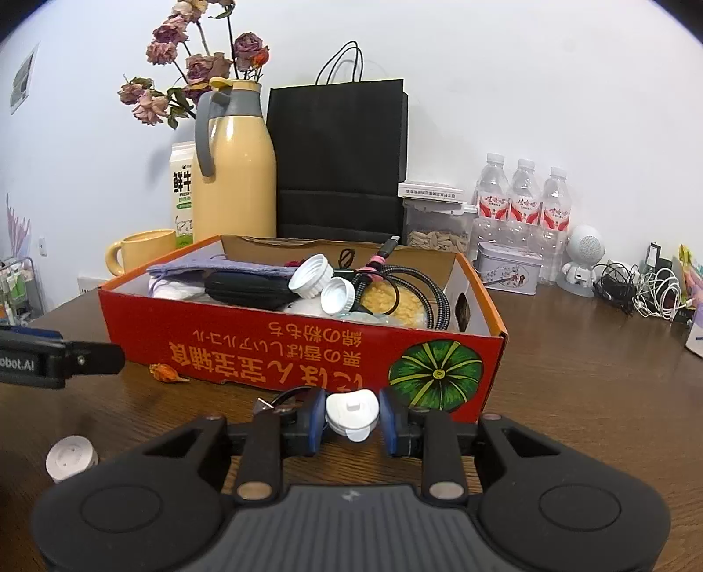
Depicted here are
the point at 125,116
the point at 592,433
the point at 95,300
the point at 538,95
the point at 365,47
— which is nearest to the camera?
the point at 592,433

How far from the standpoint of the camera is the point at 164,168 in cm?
70.5

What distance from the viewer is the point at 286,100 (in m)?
0.487

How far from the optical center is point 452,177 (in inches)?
22.33

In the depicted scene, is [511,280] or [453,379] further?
[511,280]

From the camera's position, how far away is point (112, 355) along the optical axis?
15.6 cm

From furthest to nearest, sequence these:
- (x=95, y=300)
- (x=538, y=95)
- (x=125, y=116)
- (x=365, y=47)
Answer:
(x=125, y=116), (x=365, y=47), (x=538, y=95), (x=95, y=300)

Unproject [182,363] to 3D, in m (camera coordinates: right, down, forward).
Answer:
(-0.135, 0.037, 0.235)

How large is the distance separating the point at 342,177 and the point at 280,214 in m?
0.133

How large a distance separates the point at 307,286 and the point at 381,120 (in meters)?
0.351

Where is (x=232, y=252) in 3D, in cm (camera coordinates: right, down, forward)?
(-16.7, -9.1, 43.3)

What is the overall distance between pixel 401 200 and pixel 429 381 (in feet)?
1.237

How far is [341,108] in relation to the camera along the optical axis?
1.536 feet

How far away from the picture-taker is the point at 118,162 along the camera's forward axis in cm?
73.3

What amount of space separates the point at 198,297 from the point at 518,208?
1.717 ft

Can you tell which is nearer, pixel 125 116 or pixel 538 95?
pixel 538 95

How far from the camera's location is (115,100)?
649mm

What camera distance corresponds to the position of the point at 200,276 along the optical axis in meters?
0.283

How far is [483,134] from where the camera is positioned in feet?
1.692

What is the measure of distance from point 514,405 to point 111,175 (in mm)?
1156

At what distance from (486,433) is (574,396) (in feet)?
0.765

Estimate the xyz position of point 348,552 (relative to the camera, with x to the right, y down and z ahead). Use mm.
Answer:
(0, 36, 41)
